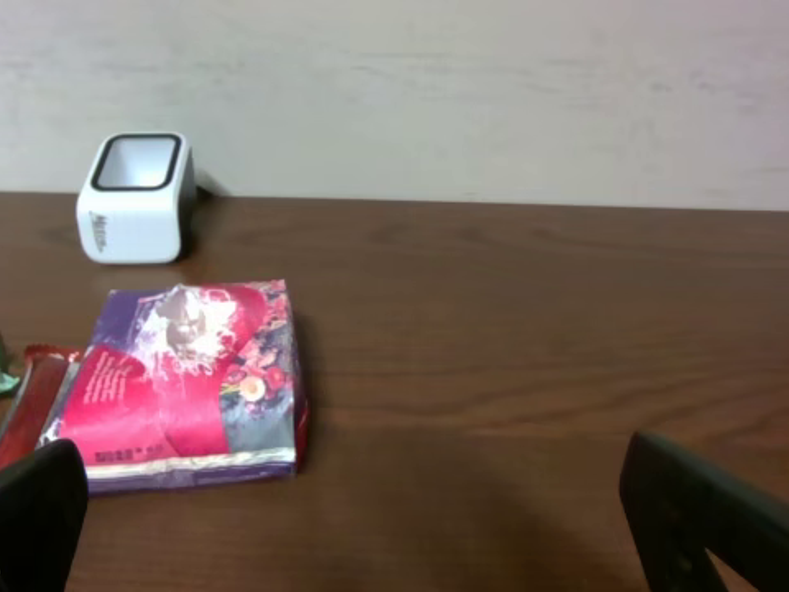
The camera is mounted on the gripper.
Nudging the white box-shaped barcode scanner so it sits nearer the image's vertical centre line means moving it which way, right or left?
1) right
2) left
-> 1
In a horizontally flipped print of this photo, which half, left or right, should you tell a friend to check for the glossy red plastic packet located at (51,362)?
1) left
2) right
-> 2
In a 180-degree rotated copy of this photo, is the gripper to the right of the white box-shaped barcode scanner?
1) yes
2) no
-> 2
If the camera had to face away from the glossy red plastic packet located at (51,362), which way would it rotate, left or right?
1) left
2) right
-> 2
